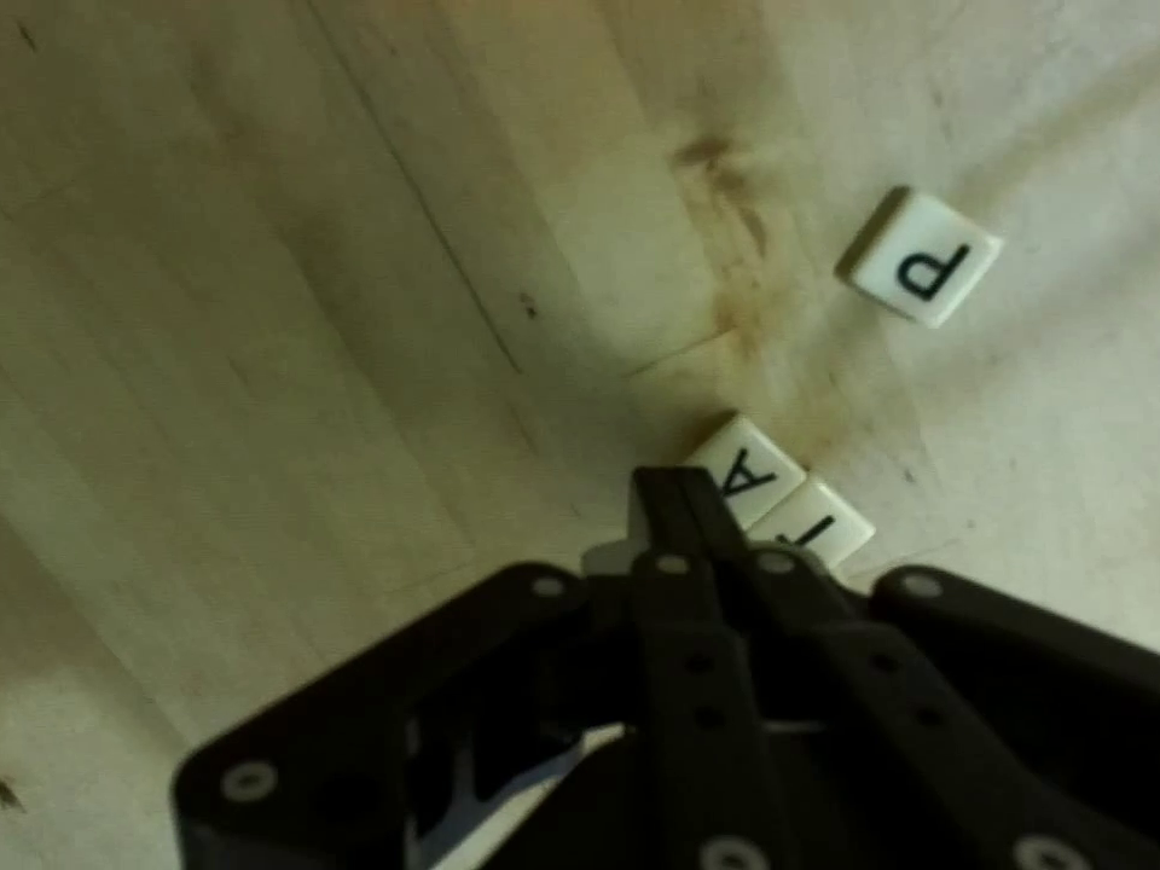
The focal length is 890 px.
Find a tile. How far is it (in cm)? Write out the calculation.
Pixel: (921, 264)
Edges: (868, 225), (970, 290)
Apparent size = √((970 - 868)² + (290 - 225)²) = 121 px
Real size ≈ 2.1 cm
Depth = focal length · real size / apparent size = 890 · 2.1 / 121 = 15.4 cm
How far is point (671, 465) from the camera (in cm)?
18.0
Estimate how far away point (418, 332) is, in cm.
17.3
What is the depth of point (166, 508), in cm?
19.6
